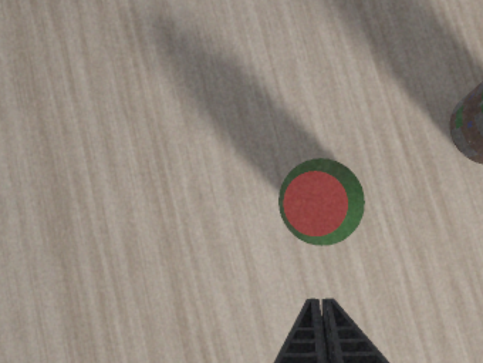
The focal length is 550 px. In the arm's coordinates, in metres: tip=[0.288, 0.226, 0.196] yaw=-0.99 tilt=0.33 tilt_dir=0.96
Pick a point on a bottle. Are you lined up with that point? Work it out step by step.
Bottle: pixel (321, 201)
Spot straight below the gripper: (340, 245)
Gap right in the picture ~ -0.003 m
Gap up in the picture ~ 0.033 m
Picture right, in the arm's axes = (cos(yaw), sin(yaw)) = (cos(-0.99), sin(-0.99)) = (0.549, -0.836)
Picture up, in the arm's axes = (-sin(yaw), cos(yaw)) = (0.836, 0.549)
Move = gap right * picture right + gap up * picture up = -0.003 * (0.549, -0.836) + 0.033 * (0.836, 0.549) = (0.026, 0.021) m
New position = tip + move = (0.288, 0.226) + (0.026, 0.021) = (0.314, 0.247) m
Distance to move = sqrt(0.026**2 + 0.021**2) = 0.033 m
Lined up (within 0.02 m)? 0.033 >= 0.02, so no
